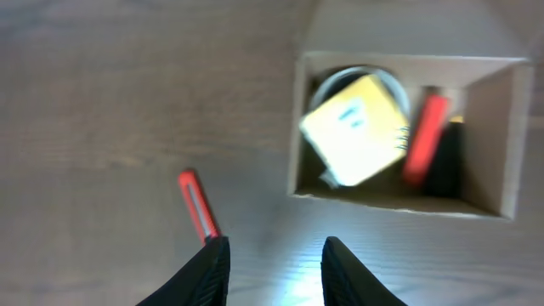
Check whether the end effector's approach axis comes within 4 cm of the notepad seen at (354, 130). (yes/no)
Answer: no
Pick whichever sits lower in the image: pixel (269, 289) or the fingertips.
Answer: pixel (269, 289)
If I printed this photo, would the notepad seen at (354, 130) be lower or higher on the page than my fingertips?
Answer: higher
